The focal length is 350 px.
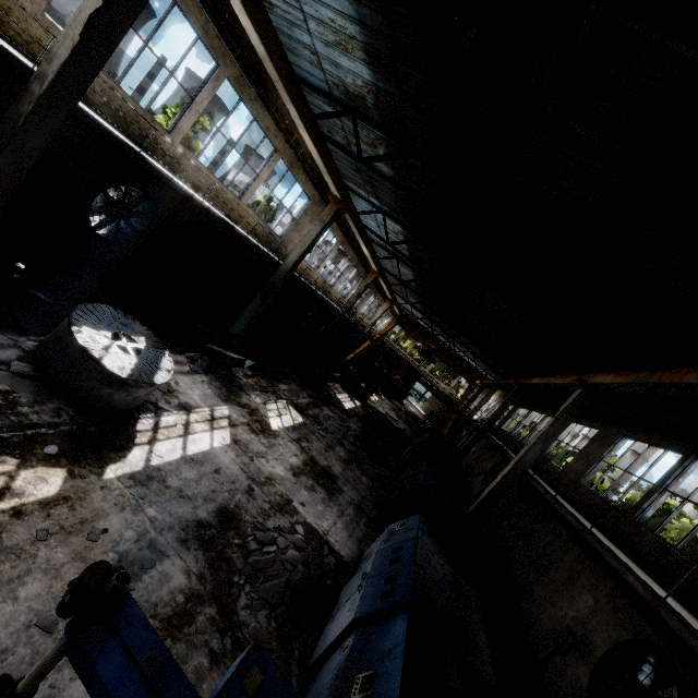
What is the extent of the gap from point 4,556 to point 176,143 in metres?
11.8

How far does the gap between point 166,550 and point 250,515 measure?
2.01m

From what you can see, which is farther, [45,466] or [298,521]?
[298,521]

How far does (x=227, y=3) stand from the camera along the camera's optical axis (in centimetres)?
980

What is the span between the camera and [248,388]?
12227 mm

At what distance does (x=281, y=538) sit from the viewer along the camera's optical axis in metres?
6.44

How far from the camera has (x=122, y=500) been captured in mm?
5238

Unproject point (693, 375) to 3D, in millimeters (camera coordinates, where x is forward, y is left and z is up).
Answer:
(7527, -7421, -576)

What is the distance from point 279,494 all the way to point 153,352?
4.26m

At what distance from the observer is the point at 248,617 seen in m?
5.06

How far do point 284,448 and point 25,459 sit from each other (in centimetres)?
629

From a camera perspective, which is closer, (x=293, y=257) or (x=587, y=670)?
(x=587, y=670)

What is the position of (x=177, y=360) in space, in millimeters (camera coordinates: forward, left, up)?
(10289, 5064, -338)

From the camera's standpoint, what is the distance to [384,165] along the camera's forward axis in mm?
13656

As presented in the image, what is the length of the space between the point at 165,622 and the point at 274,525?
118 inches

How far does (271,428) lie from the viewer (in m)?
10.9

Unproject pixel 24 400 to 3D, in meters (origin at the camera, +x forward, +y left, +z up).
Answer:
(5.49, 5.11, -0.82)

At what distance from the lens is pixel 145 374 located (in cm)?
673

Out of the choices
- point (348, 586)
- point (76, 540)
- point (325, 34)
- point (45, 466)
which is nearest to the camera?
point (76, 540)

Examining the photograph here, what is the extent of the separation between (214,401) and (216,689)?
775cm

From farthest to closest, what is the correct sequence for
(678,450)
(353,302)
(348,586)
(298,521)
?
1. (353,302)
2. (678,450)
3. (298,521)
4. (348,586)

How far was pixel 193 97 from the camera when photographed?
35.6 ft

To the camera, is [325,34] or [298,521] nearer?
[298,521]
